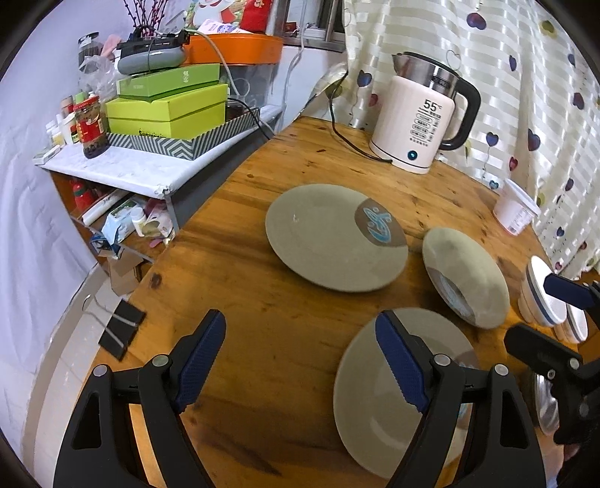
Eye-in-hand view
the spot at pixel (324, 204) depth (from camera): 26 cm
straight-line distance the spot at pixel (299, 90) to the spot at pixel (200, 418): 73 cm
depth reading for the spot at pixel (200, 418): 12 cm
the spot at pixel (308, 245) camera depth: 22 cm
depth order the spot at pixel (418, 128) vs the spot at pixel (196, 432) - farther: the spot at pixel (418, 128)
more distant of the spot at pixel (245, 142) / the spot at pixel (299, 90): the spot at pixel (299, 90)
